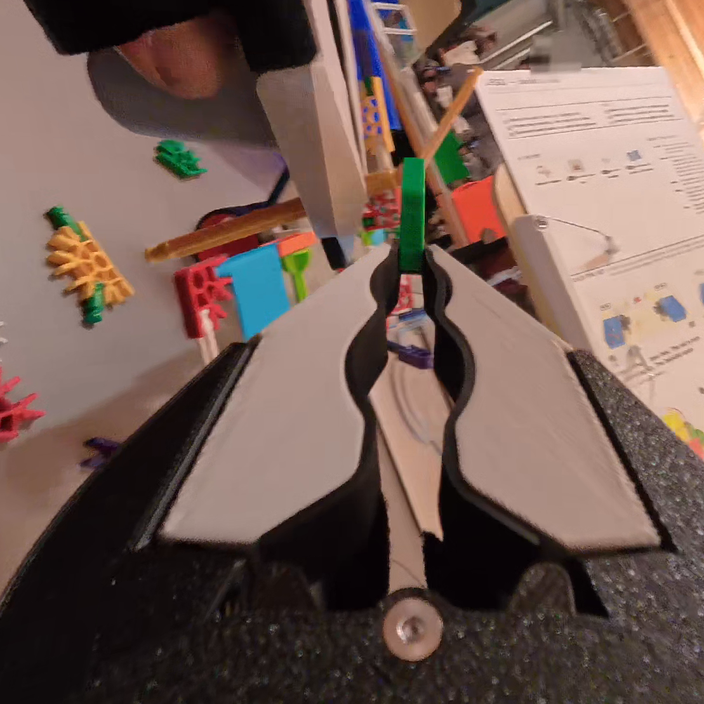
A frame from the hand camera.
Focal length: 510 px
**distance from camera to the green connector at 411,219?**
5.1 inches

**Does the rod at 223,235 lie beyond 10 inches of the camera? Yes or no?**
no

**which is nearer, the spot at pixel 453,484 or the spot at pixel 14,352**
the spot at pixel 453,484

**Along the viewing direction, how far away is the spot at pixel 96,637?**
2.4 inches

**Going by depth from the camera, is the spot at pixel 410,263 the nearer one relative to the spot at pixel 630,525? Yes or no?**
no

**Need to know the nearer one: the spot at pixel 504,129 or the spot at pixel 539,460.**
the spot at pixel 539,460

